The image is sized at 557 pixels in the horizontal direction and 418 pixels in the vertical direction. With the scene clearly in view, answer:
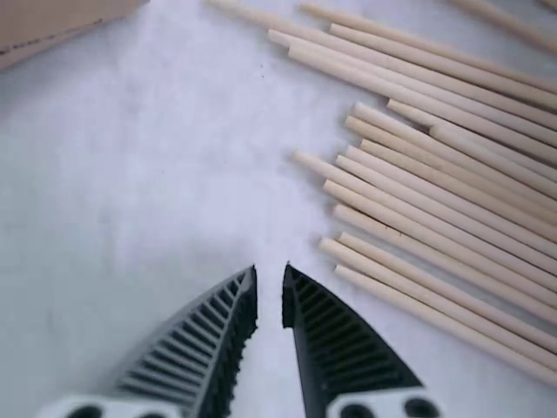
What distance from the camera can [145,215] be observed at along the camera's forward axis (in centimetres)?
16.6

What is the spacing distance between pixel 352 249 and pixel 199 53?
11.0 centimetres

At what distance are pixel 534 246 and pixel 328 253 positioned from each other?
89 mm

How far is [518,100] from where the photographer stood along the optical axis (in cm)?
17.9

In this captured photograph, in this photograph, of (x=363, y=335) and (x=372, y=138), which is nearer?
(x=363, y=335)

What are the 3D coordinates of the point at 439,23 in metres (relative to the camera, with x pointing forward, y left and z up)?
(0.181, -0.074, 0.086)

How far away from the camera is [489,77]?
0.581 feet

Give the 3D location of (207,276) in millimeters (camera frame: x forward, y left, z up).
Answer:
(164, 30, -27)

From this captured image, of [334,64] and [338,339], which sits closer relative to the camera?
[338,339]

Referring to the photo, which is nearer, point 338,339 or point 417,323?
point 338,339

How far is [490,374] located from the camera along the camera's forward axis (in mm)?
164

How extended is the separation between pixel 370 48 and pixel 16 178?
0.164 metres

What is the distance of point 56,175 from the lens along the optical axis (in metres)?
0.167

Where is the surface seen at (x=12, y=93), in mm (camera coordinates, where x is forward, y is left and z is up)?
(169, 114, 50)

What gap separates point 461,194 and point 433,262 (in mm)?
33

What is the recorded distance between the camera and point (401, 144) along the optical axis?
173mm

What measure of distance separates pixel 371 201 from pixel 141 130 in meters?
0.104

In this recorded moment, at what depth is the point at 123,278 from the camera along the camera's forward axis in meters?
0.162

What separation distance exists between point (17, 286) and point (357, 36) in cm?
18.0

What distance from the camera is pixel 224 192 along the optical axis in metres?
0.169

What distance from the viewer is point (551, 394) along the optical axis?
16.2 cm
